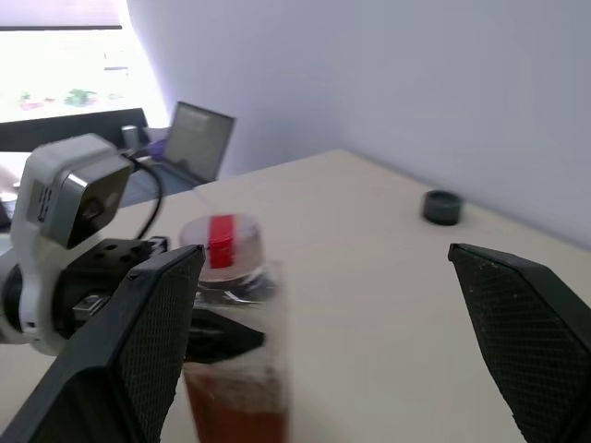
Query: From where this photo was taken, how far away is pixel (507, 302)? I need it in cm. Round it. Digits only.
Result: 8
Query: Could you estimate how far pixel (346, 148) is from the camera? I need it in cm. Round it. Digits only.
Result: 93
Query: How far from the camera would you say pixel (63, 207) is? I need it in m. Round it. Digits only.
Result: 0.17
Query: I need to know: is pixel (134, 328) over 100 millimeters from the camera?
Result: no
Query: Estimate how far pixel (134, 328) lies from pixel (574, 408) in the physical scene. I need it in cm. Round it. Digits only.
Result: 8
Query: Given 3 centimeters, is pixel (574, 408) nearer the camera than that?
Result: no
